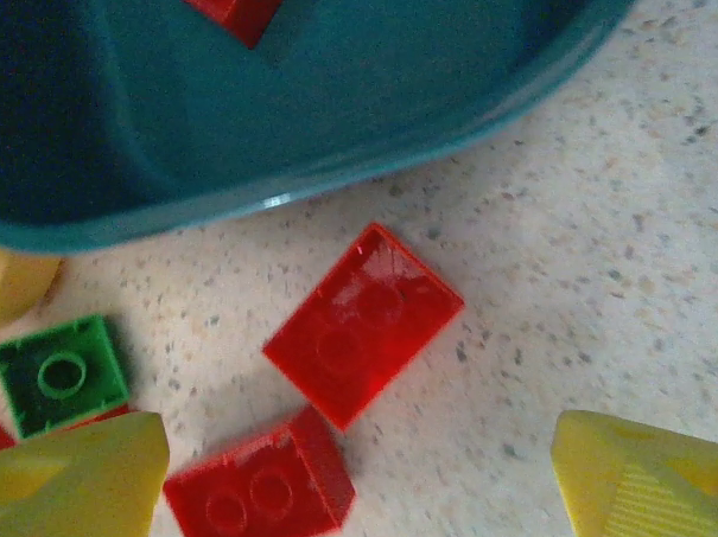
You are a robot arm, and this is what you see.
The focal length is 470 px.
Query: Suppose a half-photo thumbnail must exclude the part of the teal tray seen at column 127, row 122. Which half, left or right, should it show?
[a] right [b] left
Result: [a] right
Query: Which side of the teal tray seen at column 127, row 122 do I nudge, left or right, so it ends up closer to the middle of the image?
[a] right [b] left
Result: [b] left
